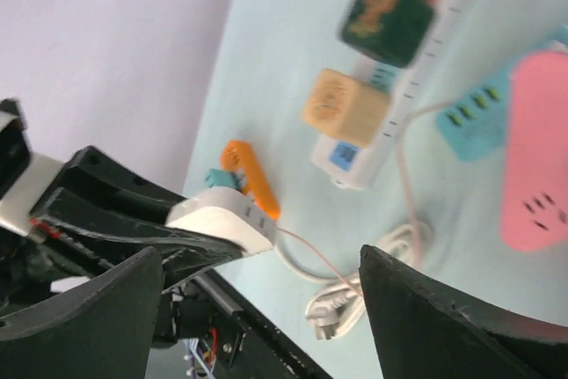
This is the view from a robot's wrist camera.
**Interpolating halfway from the blue power strip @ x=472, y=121 toward the white plug adapter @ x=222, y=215, is the new point to the left or right of where you started?**
left

**Splitting the picture with one vertical line so the white plug adapter and the blue power strip land on different sides, which side gets the blue power strip: right or left?**
right

